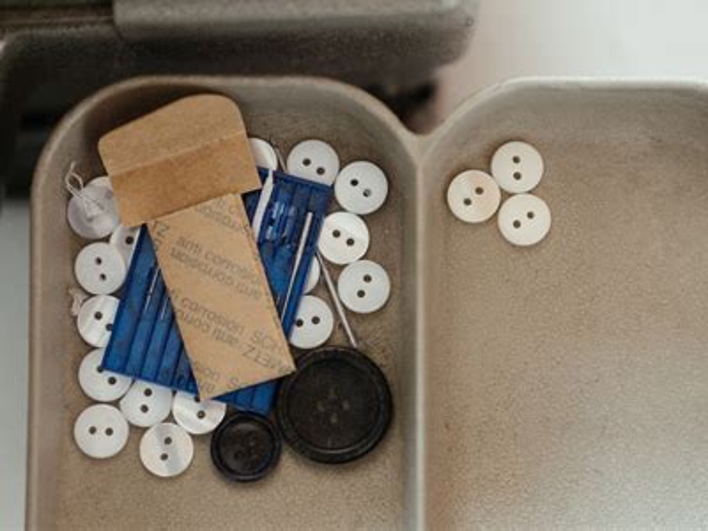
In real life, the brown paper envelope at x=202, y=236 is about 0.060 meters long.
The brown paper envelope at x=202, y=236 has a depth from the camera of 0.335 meters.
In reality, the white button at x=101, y=430 is 0.011 meters wide.
